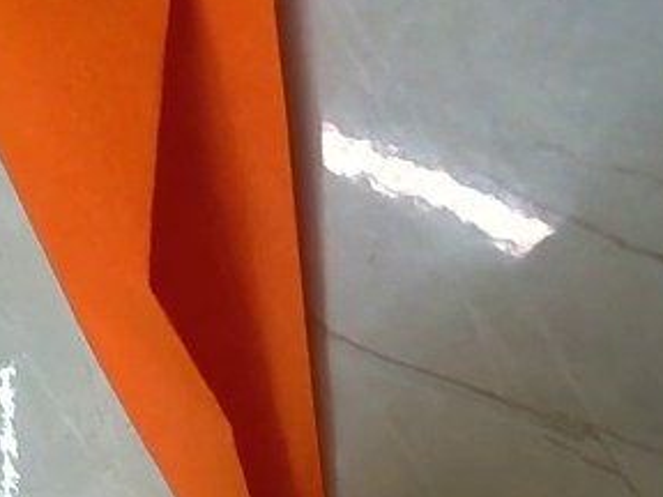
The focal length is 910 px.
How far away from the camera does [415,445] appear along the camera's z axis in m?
0.075

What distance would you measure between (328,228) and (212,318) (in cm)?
1.5

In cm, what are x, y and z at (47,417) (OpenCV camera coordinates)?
(-3.4, 2.0, 10.4)

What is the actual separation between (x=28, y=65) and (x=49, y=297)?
0.026 meters

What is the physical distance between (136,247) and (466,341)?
3.2 cm

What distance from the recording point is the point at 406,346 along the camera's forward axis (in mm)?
72

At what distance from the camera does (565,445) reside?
2.64 inches

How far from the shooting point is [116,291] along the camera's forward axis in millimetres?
86

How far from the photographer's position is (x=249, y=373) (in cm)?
8.0

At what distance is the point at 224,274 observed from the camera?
7.7 centimetres

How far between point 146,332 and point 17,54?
1.11 inches

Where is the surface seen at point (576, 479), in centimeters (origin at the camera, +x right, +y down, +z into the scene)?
(1.8, 1.7, 6.8)

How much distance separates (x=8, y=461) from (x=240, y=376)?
0.049 metres

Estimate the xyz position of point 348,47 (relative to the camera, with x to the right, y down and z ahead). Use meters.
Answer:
(0.001, -0.014, 0.066)

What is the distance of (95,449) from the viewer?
0.101 m

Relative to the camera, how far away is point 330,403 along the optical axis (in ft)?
0.258

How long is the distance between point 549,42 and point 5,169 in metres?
0.056

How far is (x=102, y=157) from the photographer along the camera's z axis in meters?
0.080
